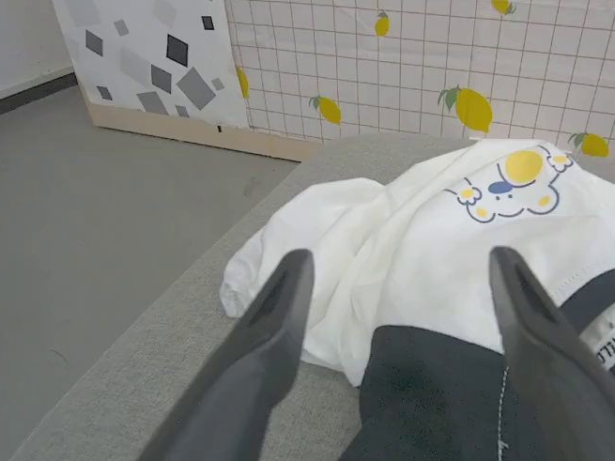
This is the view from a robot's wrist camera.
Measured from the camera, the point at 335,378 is 251 mm away.
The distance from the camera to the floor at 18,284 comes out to 995 mm.
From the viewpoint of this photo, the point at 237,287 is 304 mm away.
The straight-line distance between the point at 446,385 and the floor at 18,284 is 1024 mm.
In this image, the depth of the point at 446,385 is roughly 181 mm.
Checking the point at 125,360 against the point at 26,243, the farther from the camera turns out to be the point at 26,243.
